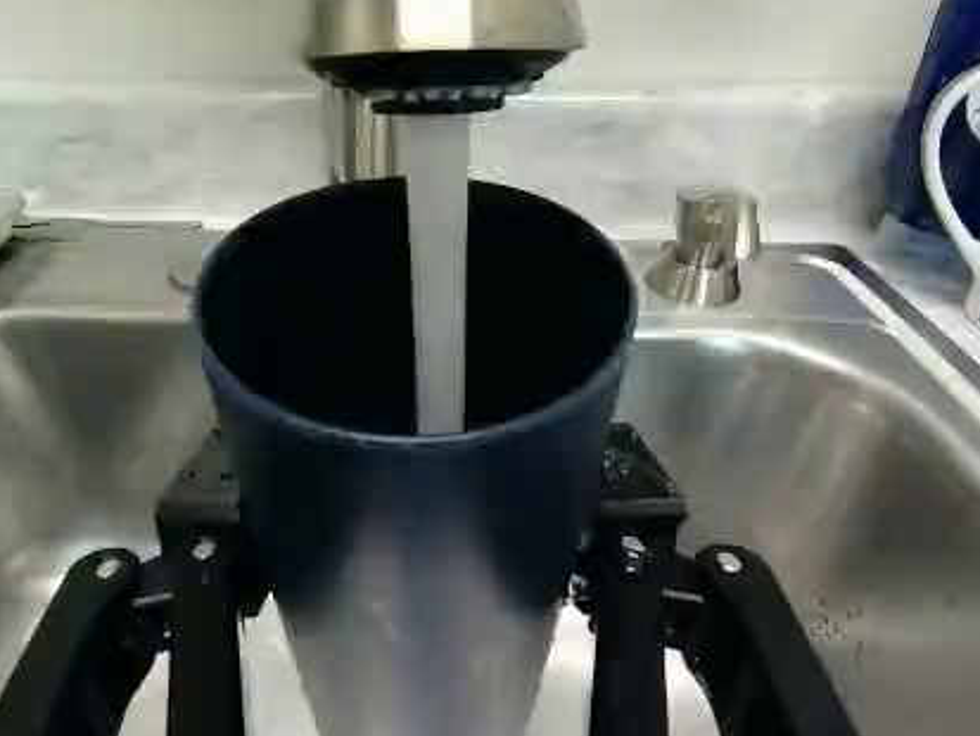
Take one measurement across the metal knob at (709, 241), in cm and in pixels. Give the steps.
Physical size ≈ 7.0 cm
Endpoints: (684, 305), (731, 188)
Size in pixels = √((731 − 684)² + (305 − 188)²) = 126 px
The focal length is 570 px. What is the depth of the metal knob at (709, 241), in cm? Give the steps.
Distance = focal length × physical size ÷ size in pixels = 570 × 7.0 ÷ 126 = 31.7 cm
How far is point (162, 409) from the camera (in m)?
0.360
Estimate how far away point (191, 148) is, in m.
0.408
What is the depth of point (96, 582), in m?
0.116
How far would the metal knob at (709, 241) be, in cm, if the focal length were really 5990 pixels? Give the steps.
Distance = focal length × physical size ÷ size in pixels = 5990 × 7.0 ÷ 126 = 332.8 cm
